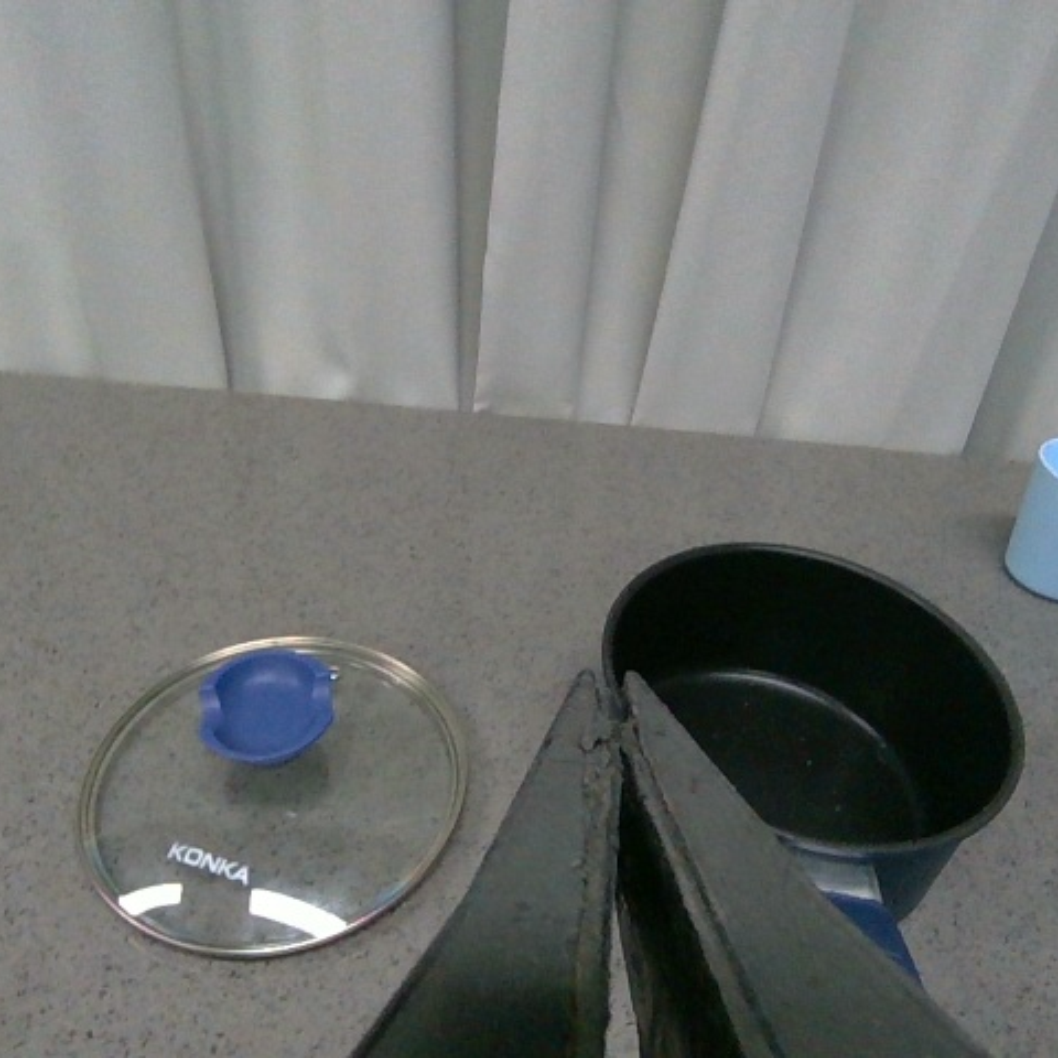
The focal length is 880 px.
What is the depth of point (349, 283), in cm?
63.6
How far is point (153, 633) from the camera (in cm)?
46.9
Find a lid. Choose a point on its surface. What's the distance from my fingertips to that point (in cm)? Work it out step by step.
Where the fingertips would meet: at (603, 703), depth ≈ 10.2 cm
Lid: at (243, 836), depth ≈ 37.0 cm
Forward = object depth − fingertip depth = 37.0 − 10.2 = 26.8 cm
Right of the fingertips ≈ -12.5 cm
Down from the fingertips ≈ 10.5 cm
Straight-line distance = √(forward² + right² + down²) = √(26.8² + (-12.5)² + 10.5²) = 31.4 cm
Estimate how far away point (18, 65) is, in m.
0.559
